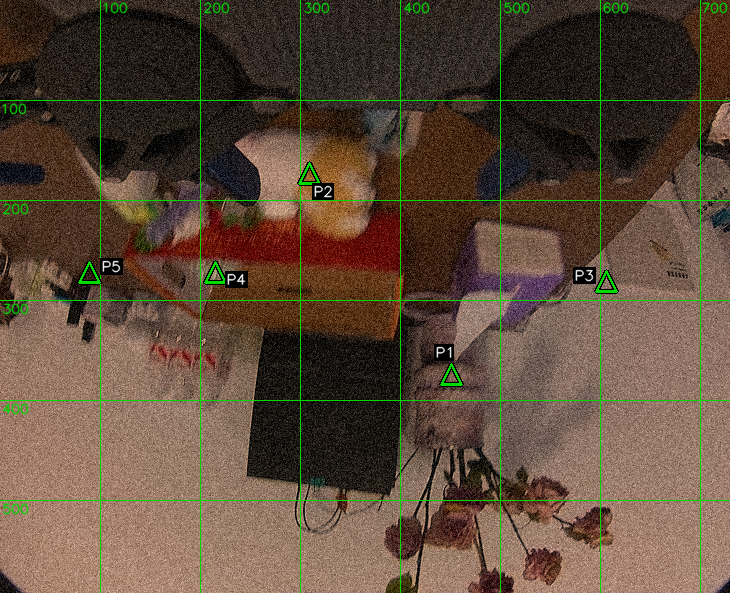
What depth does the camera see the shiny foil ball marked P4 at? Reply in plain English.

Relative to the camera, the shiny foil ball marked P4 sits at a depth of 400 millimetres.

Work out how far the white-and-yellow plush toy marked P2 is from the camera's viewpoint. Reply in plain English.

The white-and-yellow plush toy marked P2 sits 234 millimetres from the camera.

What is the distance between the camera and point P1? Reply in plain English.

The range from the camera to point P1 is 553 millimetres.

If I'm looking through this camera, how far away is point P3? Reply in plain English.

The camera is separated from point P3 by 764 millimetres.

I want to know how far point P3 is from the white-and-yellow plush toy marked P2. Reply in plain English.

Taking depth into account, point P3 and the white-and-yellow plush toy marked P2 are 875 millimetres apart.

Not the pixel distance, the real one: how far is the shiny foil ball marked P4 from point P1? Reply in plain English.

A straight line from the shiny foil ball marked P4 to point P1 would be 404 millimetres long.

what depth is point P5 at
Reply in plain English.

The estimated depth of point P5 from the camera is 582 millimetres.

